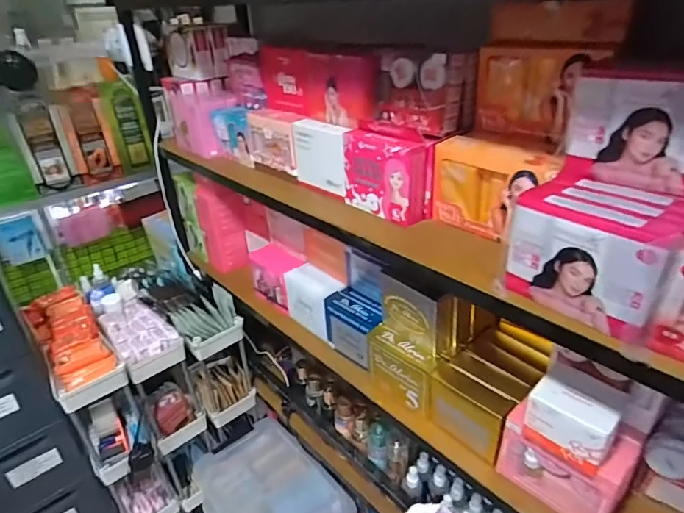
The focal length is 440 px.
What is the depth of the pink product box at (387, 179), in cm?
68.3
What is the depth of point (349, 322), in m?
0.840
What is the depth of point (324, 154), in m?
0.755
